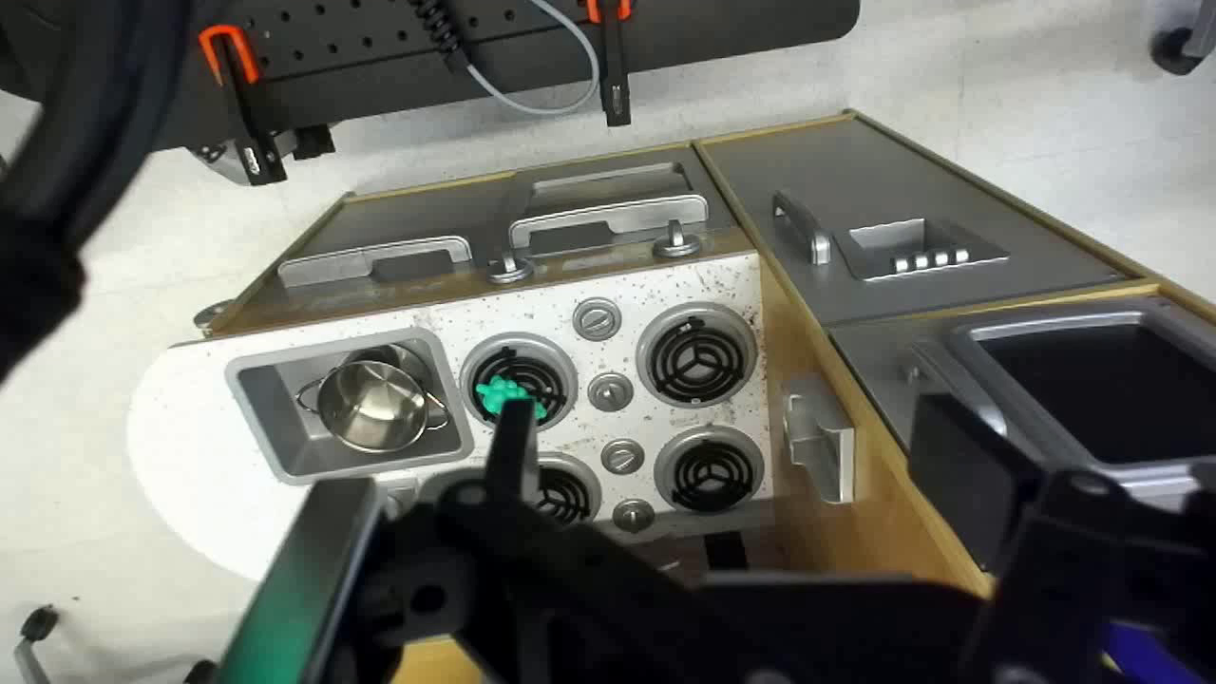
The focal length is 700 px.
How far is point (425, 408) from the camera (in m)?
0.825
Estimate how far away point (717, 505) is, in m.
0.858
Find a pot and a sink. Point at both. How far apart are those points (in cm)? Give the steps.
Pot: pixel (373, 406), depth: about 83.1 cm
Sink: pixel (261, 403), depth: about 81.7 cm
Difference in the image plane: about 12.6 cm
Depth difference = 83.1 - 81.7 = 1.4 cm
Straight-line distance = sqrt(difference in the image plane^2 + depth difference^2) = sqrt(12.6^2 + 1.4^2) = 12.7 cm
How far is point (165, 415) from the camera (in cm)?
81.5
